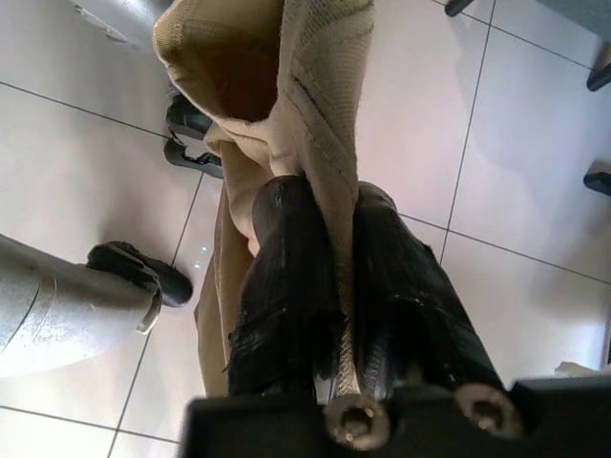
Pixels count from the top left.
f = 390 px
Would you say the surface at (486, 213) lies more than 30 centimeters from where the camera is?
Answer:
Yes
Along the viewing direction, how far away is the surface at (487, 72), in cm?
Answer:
93.1 centimeters
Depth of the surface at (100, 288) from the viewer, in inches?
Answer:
11.6 inches
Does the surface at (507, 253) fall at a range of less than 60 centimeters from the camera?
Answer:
No
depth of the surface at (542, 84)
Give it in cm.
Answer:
94.6 centimeters
